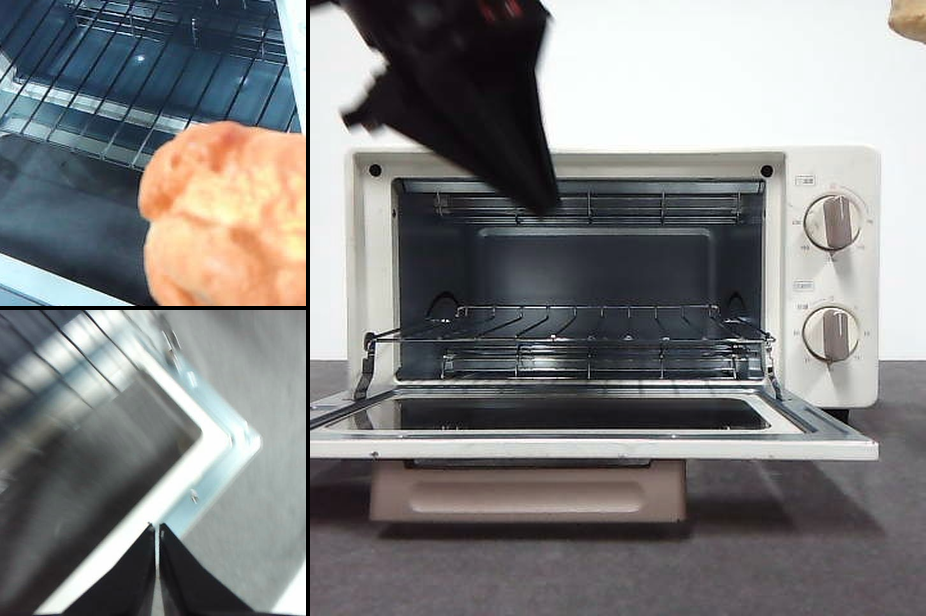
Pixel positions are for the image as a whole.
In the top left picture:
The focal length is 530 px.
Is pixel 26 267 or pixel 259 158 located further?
pixel 26 267

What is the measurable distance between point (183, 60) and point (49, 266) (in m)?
0.199

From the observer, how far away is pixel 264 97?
41.4 cm

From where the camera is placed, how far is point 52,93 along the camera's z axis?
0.466 m

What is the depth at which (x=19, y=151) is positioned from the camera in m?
0.505

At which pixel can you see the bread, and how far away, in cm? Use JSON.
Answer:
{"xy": [263, 236], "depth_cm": 9.1}

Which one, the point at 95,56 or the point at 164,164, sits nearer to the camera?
the point at 164,164

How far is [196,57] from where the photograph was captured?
46.0cm

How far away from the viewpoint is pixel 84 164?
472 mm

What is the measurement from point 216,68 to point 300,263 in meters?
0.368

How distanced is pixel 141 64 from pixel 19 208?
158 mm

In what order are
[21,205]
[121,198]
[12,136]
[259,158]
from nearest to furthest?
[259,158], [121,198], [21,205], [12,136]

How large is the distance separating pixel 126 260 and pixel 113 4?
0.759 feet

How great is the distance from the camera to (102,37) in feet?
1.649

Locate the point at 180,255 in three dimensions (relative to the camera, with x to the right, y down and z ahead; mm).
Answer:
(5, 18, 91)

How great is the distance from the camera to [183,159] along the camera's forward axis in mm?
100

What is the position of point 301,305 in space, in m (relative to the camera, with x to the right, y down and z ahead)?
(0.024, 0.025, 0.085)

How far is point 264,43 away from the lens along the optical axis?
0.427m
